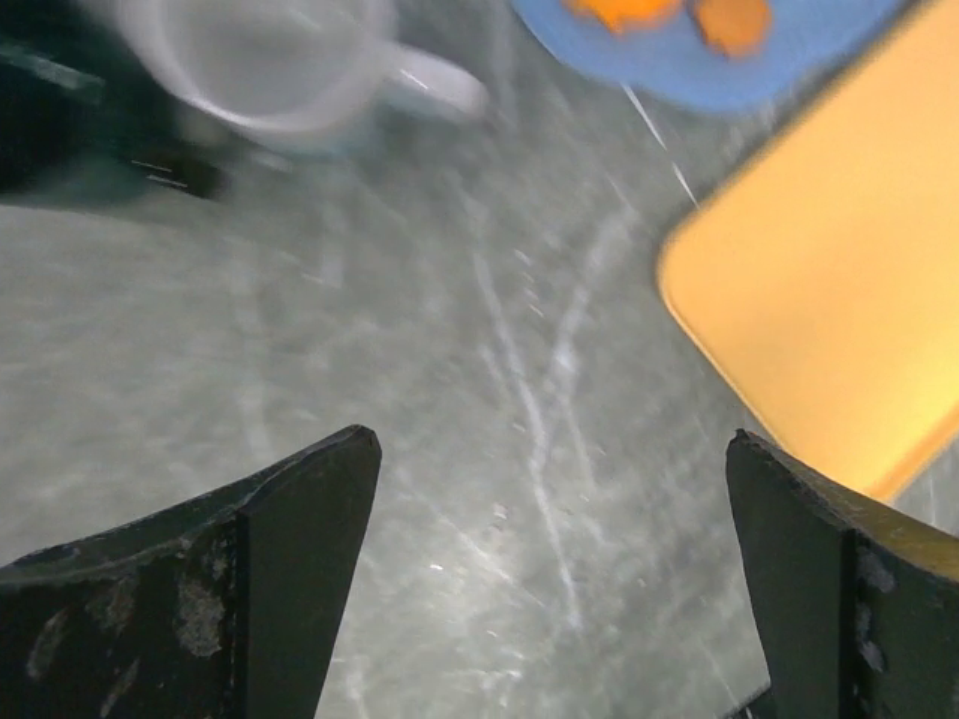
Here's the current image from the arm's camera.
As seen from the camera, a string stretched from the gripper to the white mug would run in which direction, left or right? left
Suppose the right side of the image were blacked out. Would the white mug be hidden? no
